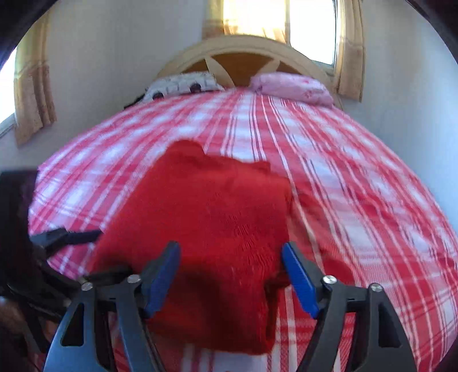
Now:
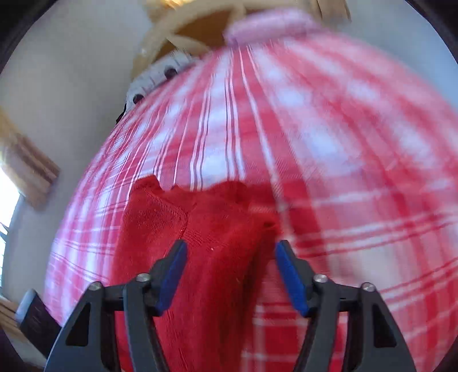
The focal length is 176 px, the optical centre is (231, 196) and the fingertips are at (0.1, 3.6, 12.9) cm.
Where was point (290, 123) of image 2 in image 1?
[301, 153]
